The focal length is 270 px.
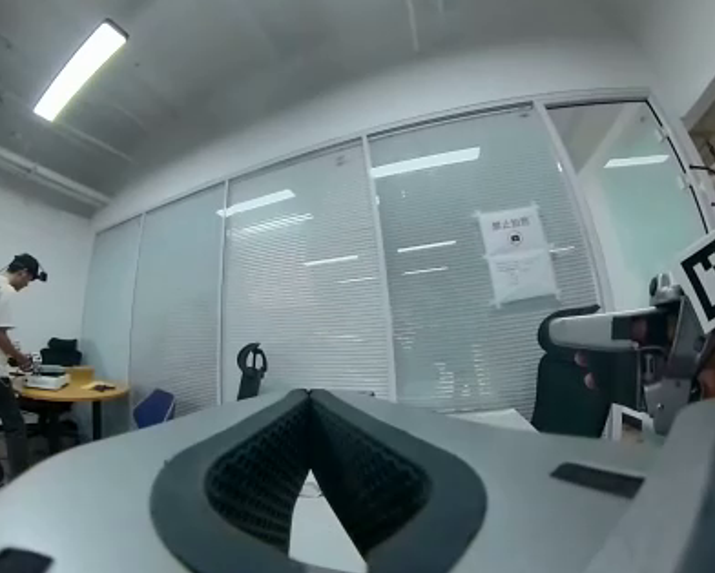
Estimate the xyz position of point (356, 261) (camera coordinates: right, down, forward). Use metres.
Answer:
(-0.004, -0.136, 1.521)

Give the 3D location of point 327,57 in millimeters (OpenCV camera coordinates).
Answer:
(-184, -1891, 1817)

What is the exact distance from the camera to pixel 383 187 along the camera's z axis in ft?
5.066

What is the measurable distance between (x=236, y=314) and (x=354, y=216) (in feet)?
3.227

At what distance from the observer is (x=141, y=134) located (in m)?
2.424

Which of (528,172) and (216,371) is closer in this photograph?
(528,172)

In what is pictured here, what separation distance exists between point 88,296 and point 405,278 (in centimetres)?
341.3

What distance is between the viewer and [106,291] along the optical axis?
2160 millimetres

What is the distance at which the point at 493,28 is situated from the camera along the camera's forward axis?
1475 mm

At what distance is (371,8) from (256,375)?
277.3cm

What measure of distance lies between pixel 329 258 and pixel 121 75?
9.538 feet

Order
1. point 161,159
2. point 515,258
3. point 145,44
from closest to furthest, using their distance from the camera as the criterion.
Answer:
point 515,258
point 145,44
point 161,159

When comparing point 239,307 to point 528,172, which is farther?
point 239,307

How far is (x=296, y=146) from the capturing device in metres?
1.742

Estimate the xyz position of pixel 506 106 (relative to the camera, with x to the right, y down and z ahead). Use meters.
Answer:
(0.946, -1.051, 1.403)

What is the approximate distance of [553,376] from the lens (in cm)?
91.4

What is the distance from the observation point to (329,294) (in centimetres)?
153.0

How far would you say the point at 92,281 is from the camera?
7.494 ft

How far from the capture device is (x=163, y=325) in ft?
6.045

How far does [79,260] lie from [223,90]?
8.791 ft

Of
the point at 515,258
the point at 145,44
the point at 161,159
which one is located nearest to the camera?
the point at 515,258

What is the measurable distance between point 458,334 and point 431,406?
14.48 inches

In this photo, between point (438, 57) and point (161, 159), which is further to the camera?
point (161, 159)
